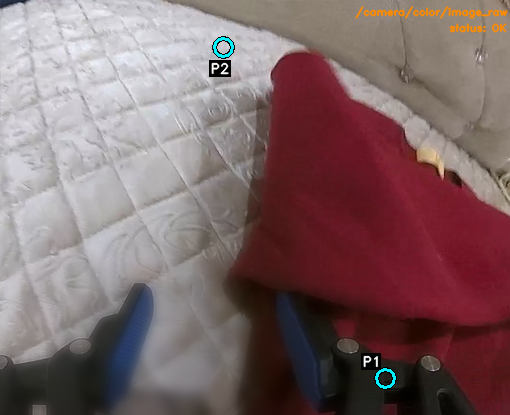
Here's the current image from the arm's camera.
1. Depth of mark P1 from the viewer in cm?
6.6 centimeters.
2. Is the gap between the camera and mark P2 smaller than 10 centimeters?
No.
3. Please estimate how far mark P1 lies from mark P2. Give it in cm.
28.2 centimeters.
